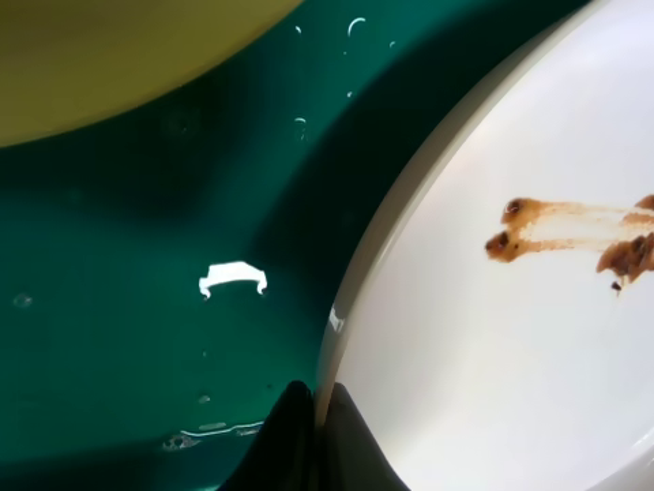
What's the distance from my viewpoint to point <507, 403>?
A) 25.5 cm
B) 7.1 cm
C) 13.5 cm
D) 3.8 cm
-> C)
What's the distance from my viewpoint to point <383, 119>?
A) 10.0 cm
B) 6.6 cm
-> A)
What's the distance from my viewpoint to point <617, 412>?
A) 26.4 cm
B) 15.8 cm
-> B)
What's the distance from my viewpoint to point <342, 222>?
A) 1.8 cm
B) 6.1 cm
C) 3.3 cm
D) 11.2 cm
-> D)
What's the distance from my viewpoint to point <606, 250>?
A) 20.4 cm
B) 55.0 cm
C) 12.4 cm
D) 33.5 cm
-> C)
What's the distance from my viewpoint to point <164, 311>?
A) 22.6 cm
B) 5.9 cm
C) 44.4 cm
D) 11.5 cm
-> D)
